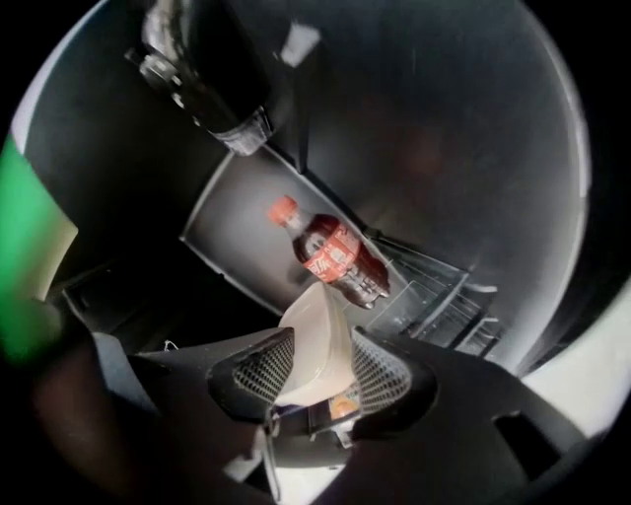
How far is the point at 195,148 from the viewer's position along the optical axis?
0.184 metres

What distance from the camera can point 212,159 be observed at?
23.8 centimetres

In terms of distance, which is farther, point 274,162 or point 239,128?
point 274,162

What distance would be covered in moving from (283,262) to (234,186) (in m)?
0.206

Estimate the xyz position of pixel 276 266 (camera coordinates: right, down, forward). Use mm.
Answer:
(-99, 32, 347)

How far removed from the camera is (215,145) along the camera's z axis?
21.8cm

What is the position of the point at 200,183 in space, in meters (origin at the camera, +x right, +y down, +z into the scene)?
(-0.254, -0.150, 0.257)

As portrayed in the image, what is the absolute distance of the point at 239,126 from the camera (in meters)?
0.133

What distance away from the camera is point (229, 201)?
0.971 feet

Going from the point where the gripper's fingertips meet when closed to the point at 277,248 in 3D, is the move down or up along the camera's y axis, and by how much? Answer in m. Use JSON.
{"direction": "up", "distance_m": 0.065}

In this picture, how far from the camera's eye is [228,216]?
305mm

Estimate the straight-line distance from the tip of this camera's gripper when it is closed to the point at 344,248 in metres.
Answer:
0.077

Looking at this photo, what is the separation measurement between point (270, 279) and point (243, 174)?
25.2 cm

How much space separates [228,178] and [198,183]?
0.066m

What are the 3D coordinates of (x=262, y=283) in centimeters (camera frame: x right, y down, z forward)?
(-13.8, 7.5, 35.7)

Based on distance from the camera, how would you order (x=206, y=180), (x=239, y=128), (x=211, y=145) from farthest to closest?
(x=206, y=180) > (x=211, y=145) > (x=239, y=128)

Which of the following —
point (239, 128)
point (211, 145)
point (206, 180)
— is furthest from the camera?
point (206, 180)

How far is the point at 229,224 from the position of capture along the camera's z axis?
31.0cm

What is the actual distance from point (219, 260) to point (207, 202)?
14.2 centimetres

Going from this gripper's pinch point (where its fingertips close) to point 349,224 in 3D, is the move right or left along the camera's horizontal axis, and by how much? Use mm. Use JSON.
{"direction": "right", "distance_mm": 79}

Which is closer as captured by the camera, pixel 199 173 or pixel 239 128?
pixel 239 128

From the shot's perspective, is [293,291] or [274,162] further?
[293,291]

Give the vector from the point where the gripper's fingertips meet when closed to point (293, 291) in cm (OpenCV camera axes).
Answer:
(-5.6, 4.3, 26.2)

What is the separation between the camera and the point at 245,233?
319 mm

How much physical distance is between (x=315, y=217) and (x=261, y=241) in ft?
0.705

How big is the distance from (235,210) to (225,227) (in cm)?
4.7

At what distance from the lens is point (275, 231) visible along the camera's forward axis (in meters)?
0.324
